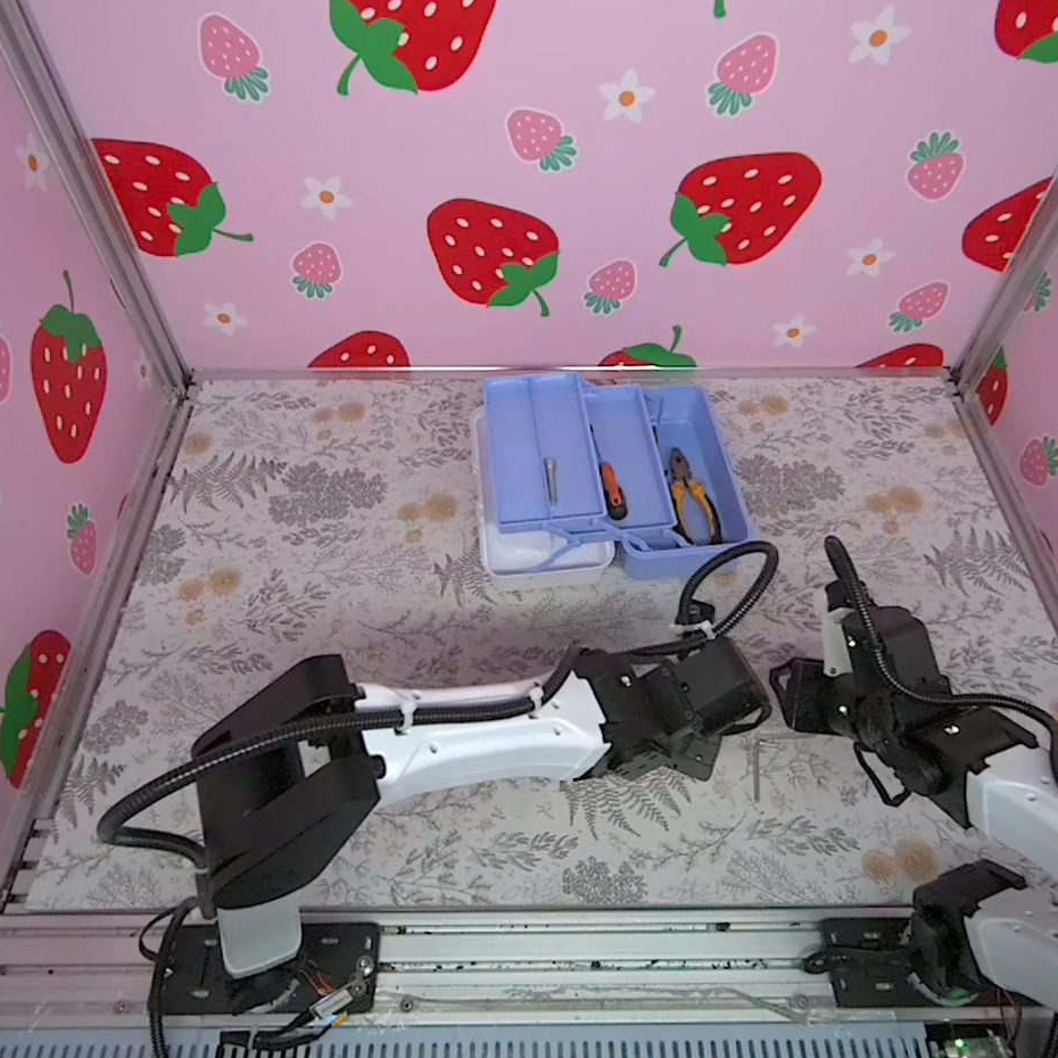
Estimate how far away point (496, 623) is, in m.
0.981
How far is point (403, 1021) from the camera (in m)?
0.732
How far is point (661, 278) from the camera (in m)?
1.140
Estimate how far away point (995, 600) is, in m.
1.007
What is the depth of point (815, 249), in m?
1.111
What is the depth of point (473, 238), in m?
1.106
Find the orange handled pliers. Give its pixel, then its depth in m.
(685, 484), 1.091 m
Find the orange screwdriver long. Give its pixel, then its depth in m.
(612, 485), 1.002 m
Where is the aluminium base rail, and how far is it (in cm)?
(41, 999), 74.3 cm
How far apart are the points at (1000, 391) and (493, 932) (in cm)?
100.0
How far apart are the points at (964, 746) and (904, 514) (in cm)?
52.4
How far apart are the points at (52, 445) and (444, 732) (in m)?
0.712
